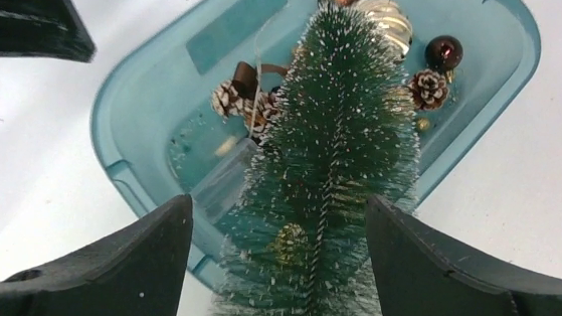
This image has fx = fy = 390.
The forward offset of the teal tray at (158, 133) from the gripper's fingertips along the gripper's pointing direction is 18.4 centimeters.
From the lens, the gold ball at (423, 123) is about 38.7 centimeters away.
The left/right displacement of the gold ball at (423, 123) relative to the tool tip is 14.3 centimeters right.
